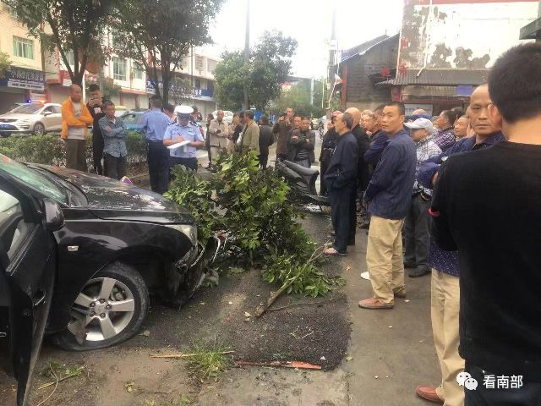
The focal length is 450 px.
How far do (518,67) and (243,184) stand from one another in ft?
11.8

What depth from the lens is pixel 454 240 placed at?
164 cm

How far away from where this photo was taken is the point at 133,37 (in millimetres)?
11875

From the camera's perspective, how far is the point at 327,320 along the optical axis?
3.80 metres

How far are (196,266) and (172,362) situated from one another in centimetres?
85

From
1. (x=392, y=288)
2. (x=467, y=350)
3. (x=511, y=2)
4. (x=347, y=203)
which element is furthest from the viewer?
(x=511, y=2)

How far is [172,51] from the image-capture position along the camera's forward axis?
1184 centimetres

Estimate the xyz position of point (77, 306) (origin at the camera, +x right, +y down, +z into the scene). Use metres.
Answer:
(-1.37, 0.73, 3.19)

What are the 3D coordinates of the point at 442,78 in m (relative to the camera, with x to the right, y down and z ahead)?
(6.21, -4.50, 16.27)

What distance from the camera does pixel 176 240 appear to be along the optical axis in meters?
3.46

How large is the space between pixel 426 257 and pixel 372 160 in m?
1.28

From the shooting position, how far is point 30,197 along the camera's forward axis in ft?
8.54

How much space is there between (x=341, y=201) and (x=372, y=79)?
18.6 metres

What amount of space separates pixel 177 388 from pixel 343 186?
302 centimetres

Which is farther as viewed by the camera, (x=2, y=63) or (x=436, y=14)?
(x=2, y=63)

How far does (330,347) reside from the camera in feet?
11.1

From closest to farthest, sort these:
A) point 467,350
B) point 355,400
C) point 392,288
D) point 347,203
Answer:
point 467,350
point 355,400
point 392,288
point 347,203

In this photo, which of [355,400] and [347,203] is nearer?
[355,400]

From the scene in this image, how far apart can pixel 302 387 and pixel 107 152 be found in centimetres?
596

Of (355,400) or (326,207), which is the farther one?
(326,207)

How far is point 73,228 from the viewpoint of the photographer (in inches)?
119

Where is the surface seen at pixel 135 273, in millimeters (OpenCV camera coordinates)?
(-1001, 524, 3348)

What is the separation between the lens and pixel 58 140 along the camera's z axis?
7.75 m
